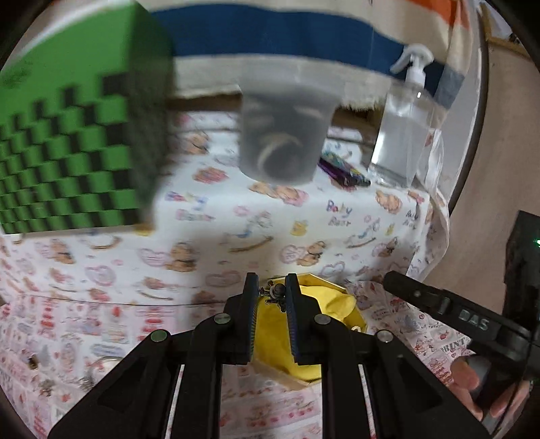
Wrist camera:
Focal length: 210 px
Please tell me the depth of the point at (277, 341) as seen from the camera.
about 170 mm
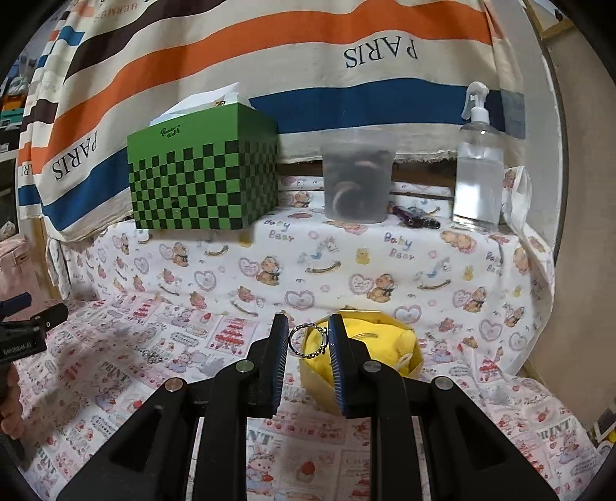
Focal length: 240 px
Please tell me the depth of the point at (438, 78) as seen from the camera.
about 221 mm
